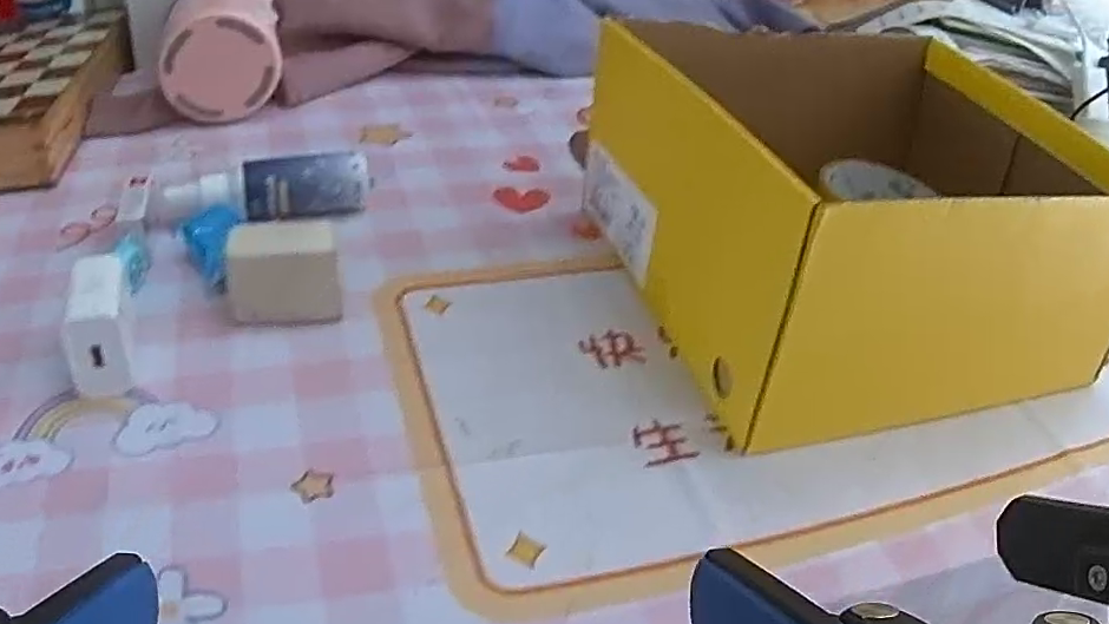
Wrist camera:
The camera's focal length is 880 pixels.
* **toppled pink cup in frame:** 1
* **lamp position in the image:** not in view
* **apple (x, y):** can't see any apple
